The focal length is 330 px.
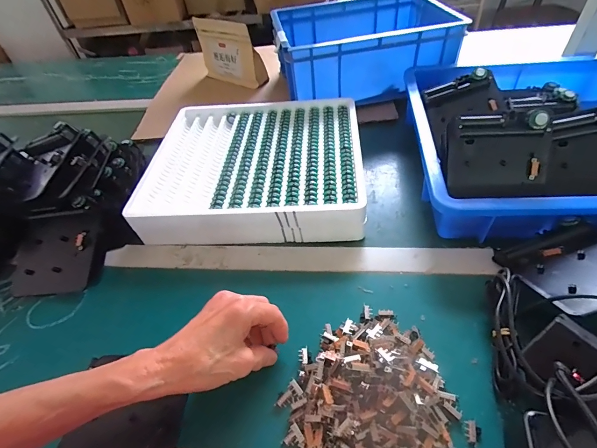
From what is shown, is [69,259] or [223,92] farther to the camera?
[223,92]

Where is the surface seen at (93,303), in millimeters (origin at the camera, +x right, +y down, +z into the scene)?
(-259, 102, 420)

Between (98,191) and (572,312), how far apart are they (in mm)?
567

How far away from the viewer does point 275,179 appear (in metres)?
0.472

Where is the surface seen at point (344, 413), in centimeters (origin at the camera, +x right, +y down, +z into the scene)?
(4.0, 16.3, 27.7)

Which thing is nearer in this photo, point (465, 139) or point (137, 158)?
point (465, 139)

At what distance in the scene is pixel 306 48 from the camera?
1.895 ft

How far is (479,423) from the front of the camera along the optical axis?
27.5cm

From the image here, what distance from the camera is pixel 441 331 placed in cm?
33.5

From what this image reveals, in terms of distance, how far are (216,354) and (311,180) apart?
10.68 inches

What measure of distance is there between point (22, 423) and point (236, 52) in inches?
29.68

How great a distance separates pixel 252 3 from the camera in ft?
5.894

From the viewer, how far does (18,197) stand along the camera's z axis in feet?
1.530

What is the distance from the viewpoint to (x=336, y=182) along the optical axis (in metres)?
0.451

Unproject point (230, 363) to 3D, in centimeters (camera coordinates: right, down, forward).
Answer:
(-5.5, 11.4, 26.7)

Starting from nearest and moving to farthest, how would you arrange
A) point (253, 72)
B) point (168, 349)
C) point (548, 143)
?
point (168, 349), point (548, 143), point (253, 72)

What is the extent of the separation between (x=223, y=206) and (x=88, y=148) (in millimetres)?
228

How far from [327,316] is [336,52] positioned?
0.465m

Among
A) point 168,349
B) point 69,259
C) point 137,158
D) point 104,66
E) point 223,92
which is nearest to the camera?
point 168,349

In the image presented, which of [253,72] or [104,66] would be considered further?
[104,66]

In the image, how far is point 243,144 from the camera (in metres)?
0.544

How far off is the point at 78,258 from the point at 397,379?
1.381 feet

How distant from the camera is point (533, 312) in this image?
28.6 centimetres
